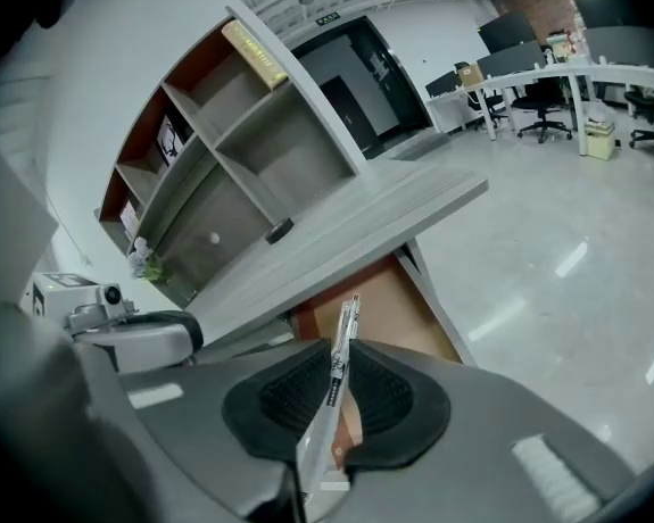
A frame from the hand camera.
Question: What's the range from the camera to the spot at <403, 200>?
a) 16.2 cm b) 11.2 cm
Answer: a

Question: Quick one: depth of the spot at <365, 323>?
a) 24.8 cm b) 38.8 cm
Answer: a

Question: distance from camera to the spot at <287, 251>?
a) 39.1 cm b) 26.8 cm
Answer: b

